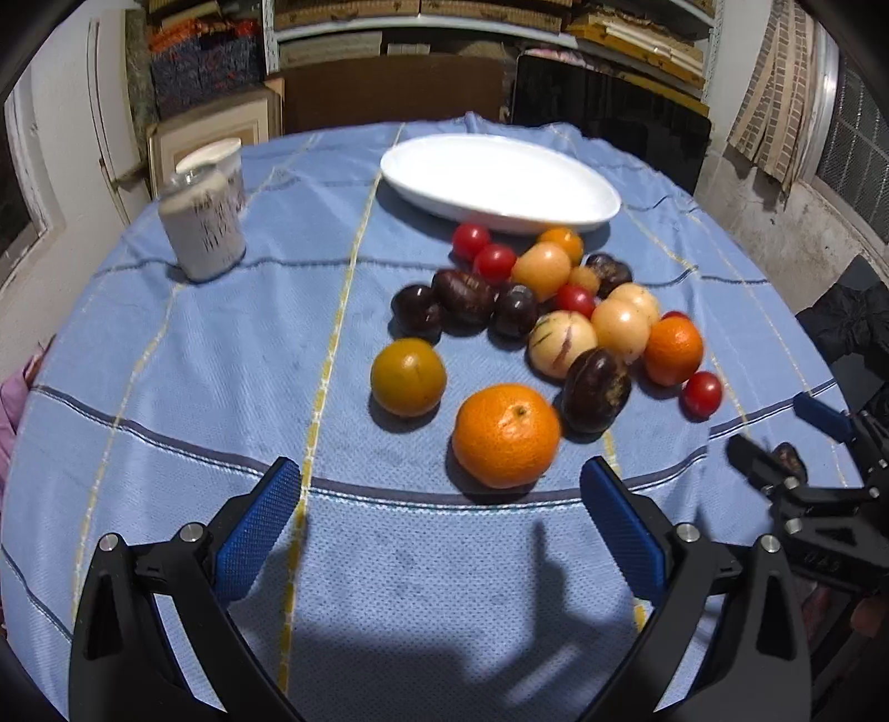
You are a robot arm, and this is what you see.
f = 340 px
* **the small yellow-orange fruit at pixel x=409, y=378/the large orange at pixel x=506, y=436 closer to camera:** The large orange
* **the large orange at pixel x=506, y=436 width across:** 5 centimetres
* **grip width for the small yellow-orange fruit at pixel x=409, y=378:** 4 centimetres
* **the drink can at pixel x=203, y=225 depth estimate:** 20 centimetres
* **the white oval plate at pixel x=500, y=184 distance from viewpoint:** 35 centimetres
